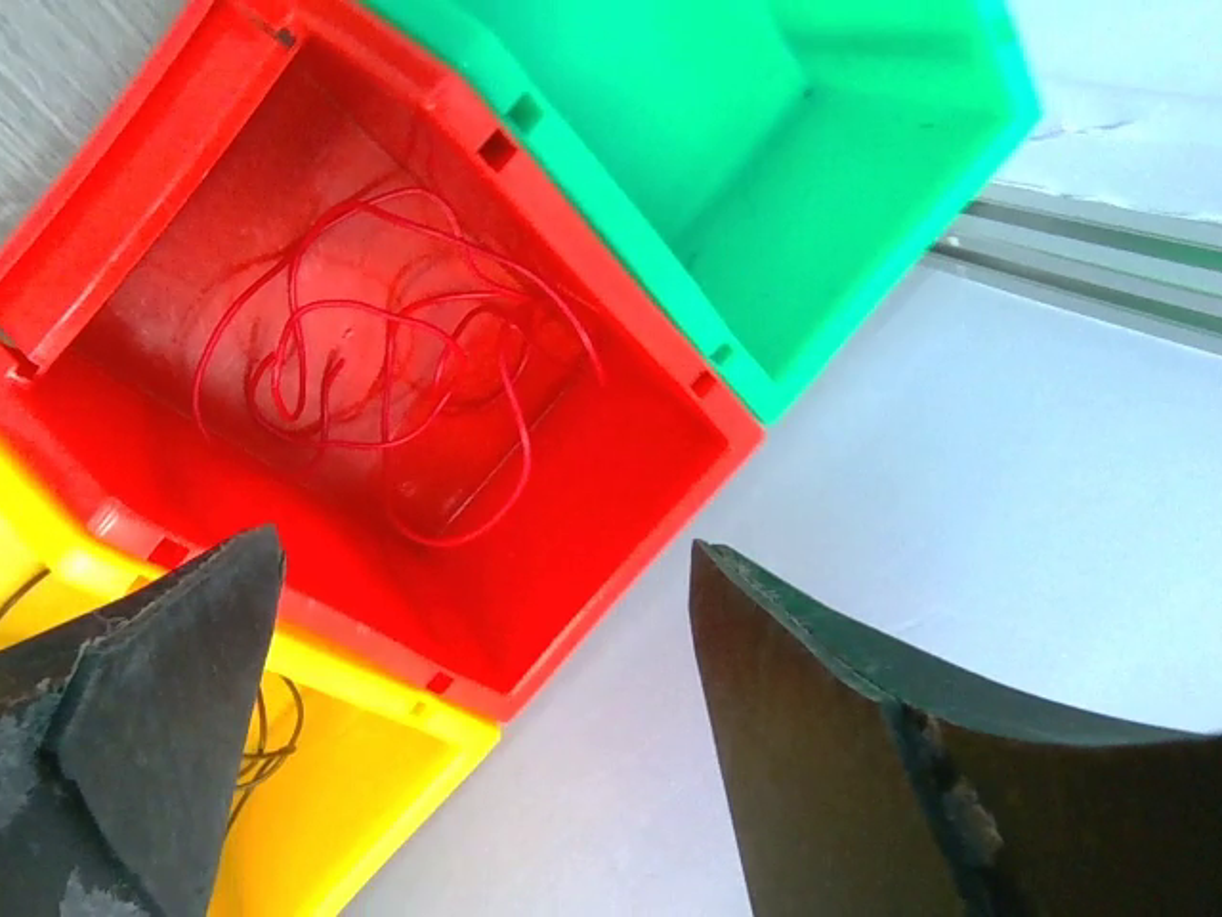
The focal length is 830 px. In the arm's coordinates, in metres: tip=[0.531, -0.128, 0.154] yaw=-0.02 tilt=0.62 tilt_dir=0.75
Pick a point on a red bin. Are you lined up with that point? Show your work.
Red bin: at (304, 262)
Going straight down, the gripper lands at: (291, 341)
Gap right in the picture: about 0.007 m
Gap up in the picture: about 0.024 m
Picture right, in the arm's axes = (cos(yaw), sin(yaw)) = (cos(-0.02), sin(-0.02)) = (1.000, -0.020)
Picture up, in the arm's axes = (-sin(yaw), cos(yaw)) = (0.020, 1.000)
Move = gap right * picture right + gap up * picture up = 0.007 * (1.000, -0.020) + 0.024 * (0.020, 1.000) = (0.007, 0.024) m
New position = tip + move = (0.531, -0.128) + (0.007, 0.024) = (0.538, -0.104) m
Length of the move = sqrt(0.007^2 + 0.024^2) = 0.025 m
Lined up (within 0.02 m)? 0.025 >= 0.02, so no
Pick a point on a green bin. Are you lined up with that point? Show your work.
Green bin: at (770, 138)
Going straight down, the gripper lands at: (291, 341)
Gap right in the picture: about 0.174 m
Gap up in the picture: about 0.054 m
Picture right, in the arm's axes = (cos(yaw), sin(yaw)) = (cos(-0.02), sin(-0.02)) = (1.000, -0.020)
Picture up, in the arm's axes = (-sin(yaw), cos(yaw)) = (0.020, 1.000)
Move = gap right * picture right + gap up * picture up = 0.174 * (1.000, -0.020) + 0.054 * (0.020, 1.000) = (0.175, 0.051) m
New position = tip + move = (0.531, -0.128) + (0.175, 0.051) = (0.706, -0.077) m
Length of the move = sqrt(0.175^2 + 0.051^2) = 0.182 m
Lined up (within 0.02 m)? 0.182 >= 0.02, so no
